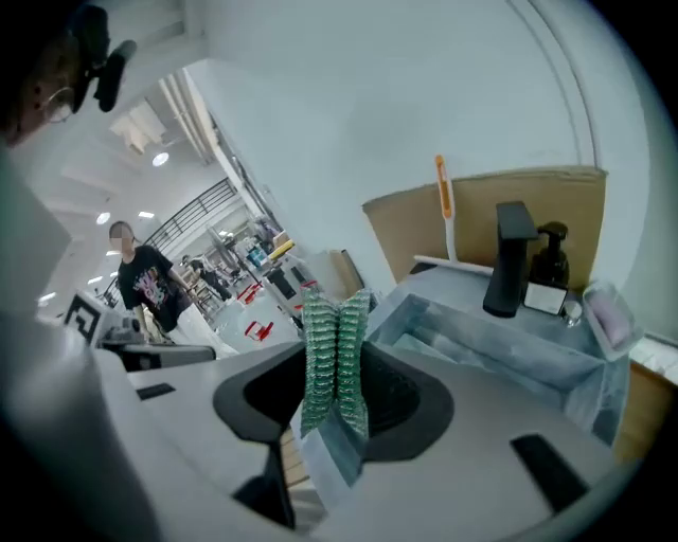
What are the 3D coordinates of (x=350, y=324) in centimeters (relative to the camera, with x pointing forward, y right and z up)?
(10.2, 0.7, -4.0)

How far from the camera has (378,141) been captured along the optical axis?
0.349 meters

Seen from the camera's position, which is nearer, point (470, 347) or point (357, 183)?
point (470, 347)

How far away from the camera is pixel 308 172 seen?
2.336 feet

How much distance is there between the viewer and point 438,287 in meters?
0.341

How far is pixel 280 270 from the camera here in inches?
44.39

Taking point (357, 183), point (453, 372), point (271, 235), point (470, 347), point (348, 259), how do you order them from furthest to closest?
point (271, 235) → point (348, 259) → point (357, 183) → point (470, 347) → point (453, 372)

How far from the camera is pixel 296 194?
1017 mm

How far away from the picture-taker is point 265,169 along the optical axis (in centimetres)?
117.3

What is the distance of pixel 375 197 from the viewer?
0.495 meters

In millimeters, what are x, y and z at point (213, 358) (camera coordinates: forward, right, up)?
(144, -150, -111)

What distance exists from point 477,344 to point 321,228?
3.219 ft

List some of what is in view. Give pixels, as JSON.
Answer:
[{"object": "soap bottle", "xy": [548, 277]}, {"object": "person", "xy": [144, 279]}]

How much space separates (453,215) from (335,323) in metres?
0.334

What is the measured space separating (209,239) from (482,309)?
539.6cm

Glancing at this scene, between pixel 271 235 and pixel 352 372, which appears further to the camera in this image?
pixel 271 235

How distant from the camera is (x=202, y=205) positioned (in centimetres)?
351.1

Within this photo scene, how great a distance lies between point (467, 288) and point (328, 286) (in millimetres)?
957
